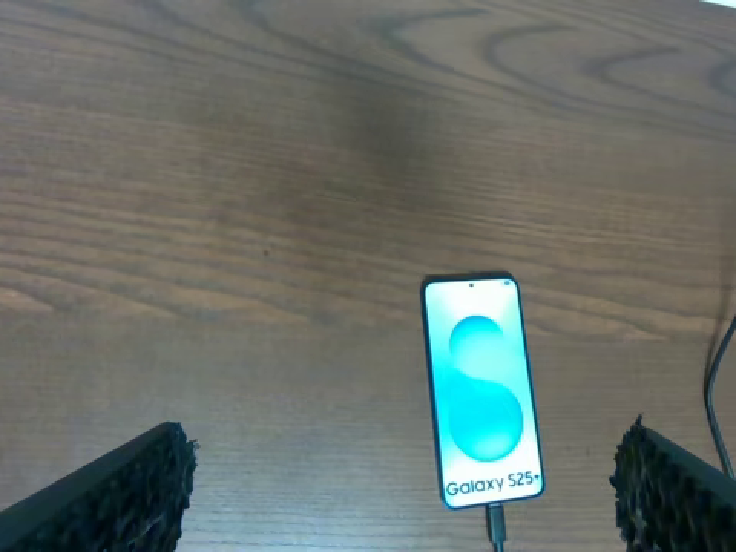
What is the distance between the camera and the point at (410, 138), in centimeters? 39.3 cm
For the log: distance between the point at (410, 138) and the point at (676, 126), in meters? 0.260 m
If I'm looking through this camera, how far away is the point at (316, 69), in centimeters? 39.4 cm
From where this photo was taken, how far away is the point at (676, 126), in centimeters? 43.9 cm
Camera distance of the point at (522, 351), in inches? 14.1 in
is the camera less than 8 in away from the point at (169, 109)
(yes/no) No
